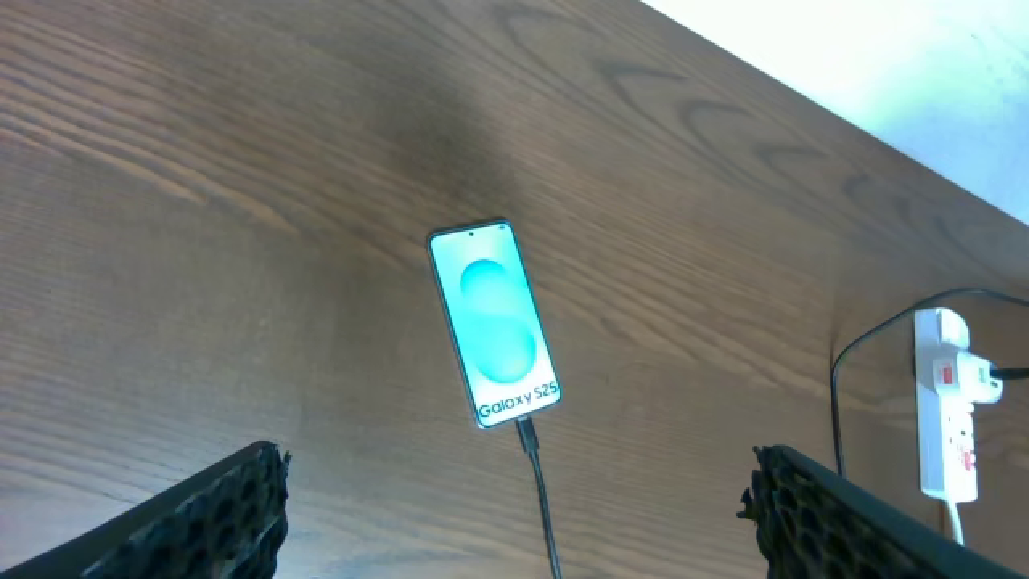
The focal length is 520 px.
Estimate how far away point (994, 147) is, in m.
0.63
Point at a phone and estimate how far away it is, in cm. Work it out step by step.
Pixel: (499, 336)
Edges: (465, 228), (521, 416)
Apparent size = sqrt((521 - 465)^2 + (416 - 228)^2) = 196 px
True size ≈ 14.6 cm
Depth = focal length * true size / apparent size = 520 * 14.6 / 196 = 38.7 cm
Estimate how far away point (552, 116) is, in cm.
45.8
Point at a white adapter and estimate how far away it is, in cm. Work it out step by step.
Pixel: (955, 383)
Edges: (956, 312), (964, 501)
Apparent size = sqrt((964 - 956)^2 + (501 - 312)^2) = 189 px
True size ≈ 20.4 cm
Depth = focal length * true size / apparent size = 520 * 20.4 / 189 = 56.1 cm
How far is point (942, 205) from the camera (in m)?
0.68
